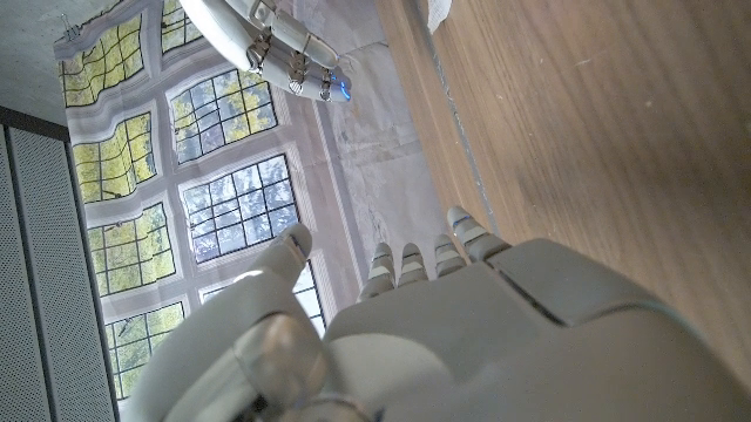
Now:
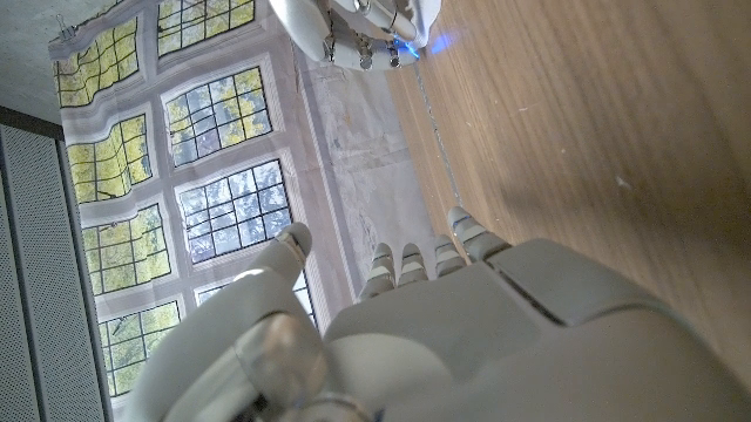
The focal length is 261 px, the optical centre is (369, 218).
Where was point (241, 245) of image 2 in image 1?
[246, 244]
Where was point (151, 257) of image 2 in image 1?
[156, 257]
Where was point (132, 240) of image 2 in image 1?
[137, 240]
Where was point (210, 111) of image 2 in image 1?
[214, 107]
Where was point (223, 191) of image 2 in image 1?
[228, 188]
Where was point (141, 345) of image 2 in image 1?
[147, 347]
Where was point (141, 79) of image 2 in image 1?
[146, 76]
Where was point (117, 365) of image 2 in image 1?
[124, 367]
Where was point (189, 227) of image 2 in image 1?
[193, 226]
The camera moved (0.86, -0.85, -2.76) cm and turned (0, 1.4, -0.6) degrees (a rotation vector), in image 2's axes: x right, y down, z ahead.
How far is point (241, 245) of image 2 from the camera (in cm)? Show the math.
Same point in image 1: (246, 244)
Lens distortion: small
Corrected for the turn = (246, 244) rotated by (0, -1.4, 0.6) degrees = (238, 243)
Disparity in x = 238 - 241 = -3 px, too small to triangulate
Depth by eye ≈ 60.7 cm
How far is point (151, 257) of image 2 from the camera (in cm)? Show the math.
Same point in image 1: (156, 257)
Lens distortion: small
Corrected for the turn = (156, 257) rotated by (0, -1.4, 0.6) degrees = (145, 255)
Disparity in x = 145 - 151 = -6 px, too small to triangulate
Depth by eye ≈ 65.7 cm
